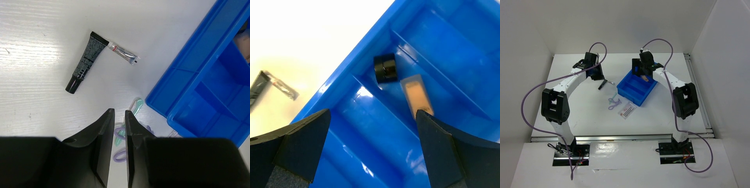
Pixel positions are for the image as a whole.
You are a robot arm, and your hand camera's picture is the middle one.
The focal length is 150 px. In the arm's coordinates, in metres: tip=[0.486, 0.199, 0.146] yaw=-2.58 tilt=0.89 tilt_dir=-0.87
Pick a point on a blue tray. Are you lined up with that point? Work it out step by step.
Blue tray: pixel (367, 51)
Spot straight below the gripper: (382, 106)
Error right in the picture ≈ -0.018 m
Error up in the picture ≈ 0.074 m
Picture right, in the arm's axes = (cos(yaw), sin(yaw)) = (cos(-2.58), sin(-2.58)) = (-0.846, -0.533)
Picture up, in the arm's axes = (-sin(yaw), cos(yaw)) = (0.533, -0.846)
Move = error right · picture right + error up · picture up = -0.018 · (-0.846, -0.533) + 0.074 · (0.533, -0.846) = (0.055, -0.053) m
New position = tip + move = (0.486, 0.199) + (0.055, -0.053) = (0.541, 0.146) m
Distance to move = √(0.055² + (-0.053)²) = 0.076 m
Lined up (within 0.02 m)? 0.076 ≥ 0.02, so no
